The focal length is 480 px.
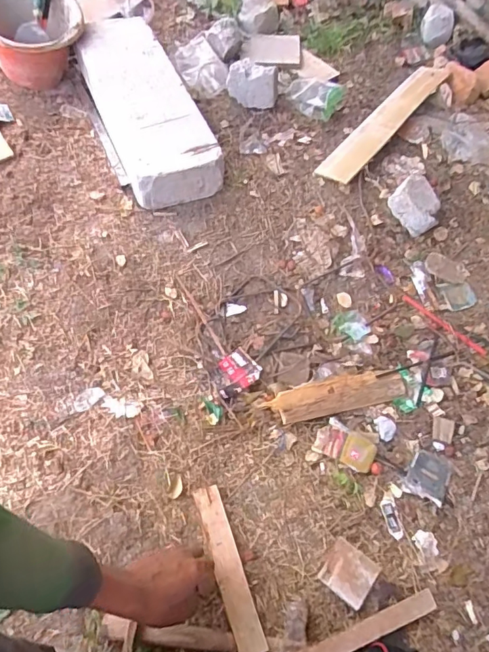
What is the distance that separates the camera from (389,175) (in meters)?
1.154

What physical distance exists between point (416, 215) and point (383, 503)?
61.3 cm

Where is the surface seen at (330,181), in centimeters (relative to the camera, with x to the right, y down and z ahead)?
(20.3, -34.0, 112.7)

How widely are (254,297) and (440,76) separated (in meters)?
0.827

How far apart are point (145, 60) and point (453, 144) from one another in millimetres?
789

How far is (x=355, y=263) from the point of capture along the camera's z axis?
1.041 m

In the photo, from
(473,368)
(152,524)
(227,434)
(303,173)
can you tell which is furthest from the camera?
(303,173)

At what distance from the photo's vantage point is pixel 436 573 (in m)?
0.733

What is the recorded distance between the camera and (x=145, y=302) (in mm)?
944

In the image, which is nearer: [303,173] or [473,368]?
[473,368]

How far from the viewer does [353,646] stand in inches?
25.39

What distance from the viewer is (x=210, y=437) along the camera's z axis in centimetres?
82.6

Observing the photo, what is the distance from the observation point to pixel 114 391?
0.857 metres

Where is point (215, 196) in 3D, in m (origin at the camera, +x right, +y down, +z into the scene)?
(-0.067, -0.292, 1.085)

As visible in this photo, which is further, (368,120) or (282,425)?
(368,120)

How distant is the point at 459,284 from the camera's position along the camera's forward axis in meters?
1.019

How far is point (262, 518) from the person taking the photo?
2.450ft

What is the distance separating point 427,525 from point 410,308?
0.426m

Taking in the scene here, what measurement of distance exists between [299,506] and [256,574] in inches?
4.85

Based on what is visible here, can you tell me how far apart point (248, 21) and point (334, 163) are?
1.803 feet

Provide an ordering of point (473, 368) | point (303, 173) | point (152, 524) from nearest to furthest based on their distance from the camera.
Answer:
point (152, 524), point (473, 368), point (303, 173)

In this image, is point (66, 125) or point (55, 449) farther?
point (66, 125)

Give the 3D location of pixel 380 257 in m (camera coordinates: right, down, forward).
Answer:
(0.298, -0.151, 1.052)
